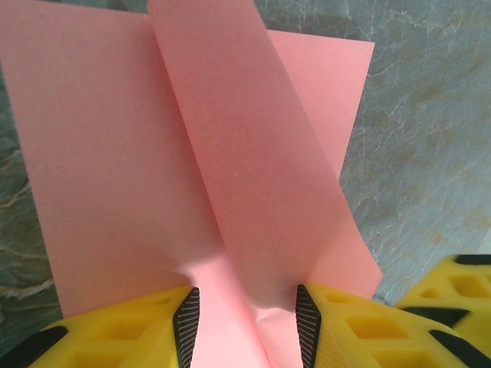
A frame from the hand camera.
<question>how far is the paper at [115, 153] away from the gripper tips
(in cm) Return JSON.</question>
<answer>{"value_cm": 5.9}</answer>
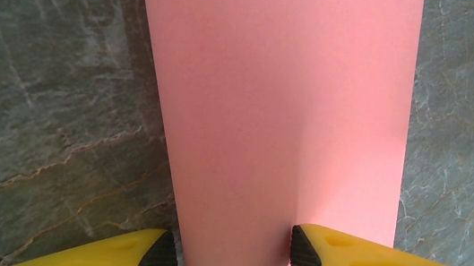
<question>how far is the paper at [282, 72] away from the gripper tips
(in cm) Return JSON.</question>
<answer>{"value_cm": 4.6}</answer>
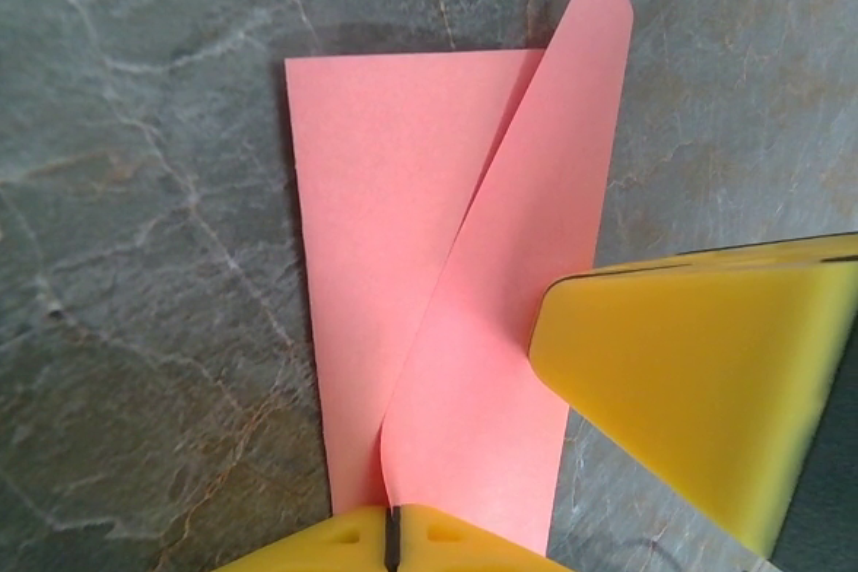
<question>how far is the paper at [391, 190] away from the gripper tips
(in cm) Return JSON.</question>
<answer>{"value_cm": 5.5}</answer>
